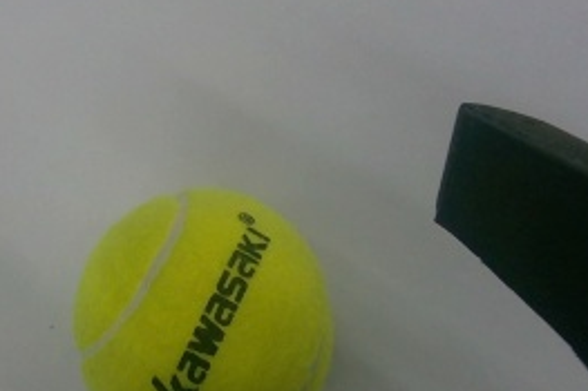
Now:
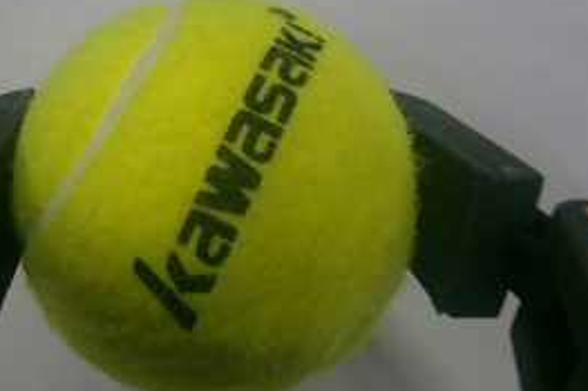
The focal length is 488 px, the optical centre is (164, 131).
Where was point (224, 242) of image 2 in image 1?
moved
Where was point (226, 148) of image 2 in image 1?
moved
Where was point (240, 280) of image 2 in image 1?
moved
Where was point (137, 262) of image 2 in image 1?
moved
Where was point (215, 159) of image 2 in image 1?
moved
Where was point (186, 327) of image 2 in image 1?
out of view
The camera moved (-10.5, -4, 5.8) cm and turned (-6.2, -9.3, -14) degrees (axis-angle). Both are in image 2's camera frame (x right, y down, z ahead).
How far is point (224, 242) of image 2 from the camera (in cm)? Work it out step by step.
Same point in image 1: it moved, so can't triangulate
Depth ≈ 6.3 cm
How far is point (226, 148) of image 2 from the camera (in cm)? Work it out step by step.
Same point in image 1: it moved, so can't triangulate
Depth ≈ 6.5 cm
